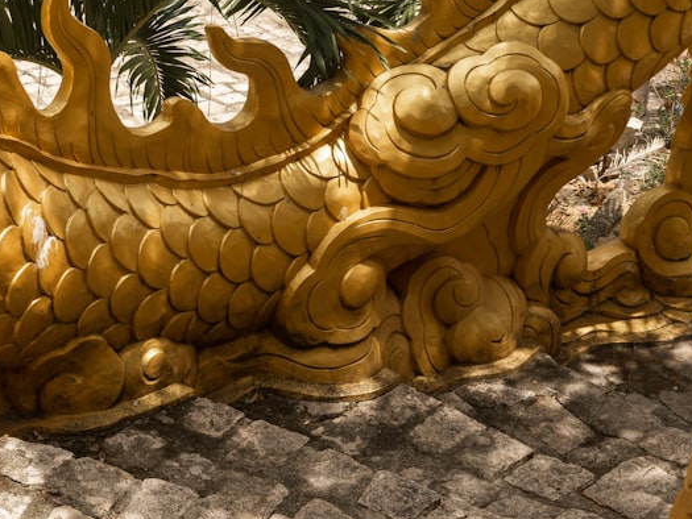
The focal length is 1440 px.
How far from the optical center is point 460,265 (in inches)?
179

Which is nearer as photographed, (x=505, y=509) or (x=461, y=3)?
(x=505, y=509)

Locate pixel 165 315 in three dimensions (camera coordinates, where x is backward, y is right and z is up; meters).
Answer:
(-4.04, -0.51, -0.16)

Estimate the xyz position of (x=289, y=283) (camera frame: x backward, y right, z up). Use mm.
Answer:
(-4229, -166, -71)

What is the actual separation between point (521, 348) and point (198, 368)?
1.11 meters

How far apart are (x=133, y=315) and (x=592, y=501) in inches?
52.2

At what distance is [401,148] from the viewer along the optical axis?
13.8 ft

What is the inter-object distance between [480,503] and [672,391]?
4.26ft

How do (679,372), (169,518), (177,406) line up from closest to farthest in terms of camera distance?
(169,518) < (177,406) < (679,372)

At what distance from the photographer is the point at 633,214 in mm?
5071

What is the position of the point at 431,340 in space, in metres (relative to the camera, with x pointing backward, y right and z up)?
(-4.53, 0.27, -0.25)

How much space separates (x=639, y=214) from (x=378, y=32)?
1.32 m

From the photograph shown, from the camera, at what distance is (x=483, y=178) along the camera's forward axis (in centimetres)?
439

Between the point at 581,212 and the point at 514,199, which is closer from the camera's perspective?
the point at 514,199

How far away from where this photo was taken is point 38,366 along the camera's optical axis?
3864 mm

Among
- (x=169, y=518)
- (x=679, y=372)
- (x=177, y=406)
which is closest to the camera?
(x=169, y=518)

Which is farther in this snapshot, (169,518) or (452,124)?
(452,124)

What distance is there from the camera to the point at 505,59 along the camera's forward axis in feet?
13.9

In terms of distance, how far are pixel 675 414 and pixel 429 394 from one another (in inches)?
30.9

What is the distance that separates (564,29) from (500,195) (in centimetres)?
54

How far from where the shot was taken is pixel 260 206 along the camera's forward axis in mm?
4167

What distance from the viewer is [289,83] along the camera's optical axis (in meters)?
4.18

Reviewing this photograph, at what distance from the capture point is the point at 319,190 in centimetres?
424
